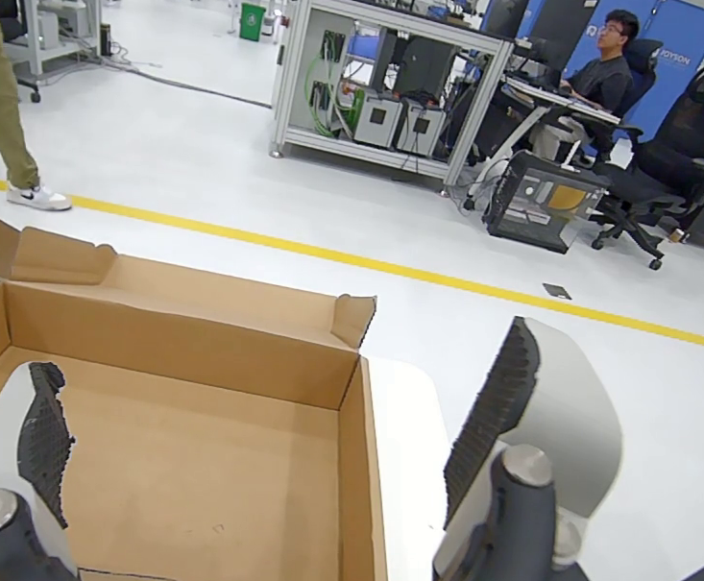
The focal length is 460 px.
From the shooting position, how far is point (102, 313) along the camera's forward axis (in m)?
0.368

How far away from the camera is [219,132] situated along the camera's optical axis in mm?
2850

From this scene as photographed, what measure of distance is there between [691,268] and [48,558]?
3659mm

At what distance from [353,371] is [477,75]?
294.7 centimetres

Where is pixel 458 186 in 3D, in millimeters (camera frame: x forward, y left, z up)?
(3034, -632, 640)

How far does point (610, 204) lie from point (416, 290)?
1.676 meters

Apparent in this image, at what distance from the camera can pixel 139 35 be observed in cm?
433.3

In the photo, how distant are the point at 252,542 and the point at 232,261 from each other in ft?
5.219

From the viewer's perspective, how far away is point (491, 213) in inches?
103.98

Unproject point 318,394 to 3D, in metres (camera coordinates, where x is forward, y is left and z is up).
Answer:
(0.411, 0.035, -0.094)

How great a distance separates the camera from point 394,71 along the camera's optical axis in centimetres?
302.7

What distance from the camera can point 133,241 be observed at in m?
1.741

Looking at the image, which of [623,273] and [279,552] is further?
[623,273]

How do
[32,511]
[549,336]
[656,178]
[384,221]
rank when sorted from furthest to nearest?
[656,178] > [384,221] > [549,336] > [32,511]

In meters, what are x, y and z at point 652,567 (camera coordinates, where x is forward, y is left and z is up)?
(1.212, -0.801, -0.732)

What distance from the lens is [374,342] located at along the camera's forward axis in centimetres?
163.9

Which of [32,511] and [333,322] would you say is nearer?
[32,511]

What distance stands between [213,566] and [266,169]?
249.3 centimetres

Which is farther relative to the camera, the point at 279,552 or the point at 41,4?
the point at 41,4

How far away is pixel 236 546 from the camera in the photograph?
286 mm

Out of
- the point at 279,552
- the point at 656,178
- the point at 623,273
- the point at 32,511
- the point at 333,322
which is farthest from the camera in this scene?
the point at 656,178

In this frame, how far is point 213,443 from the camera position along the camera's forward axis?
35.0 cm

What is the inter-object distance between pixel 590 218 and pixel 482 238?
984 mm
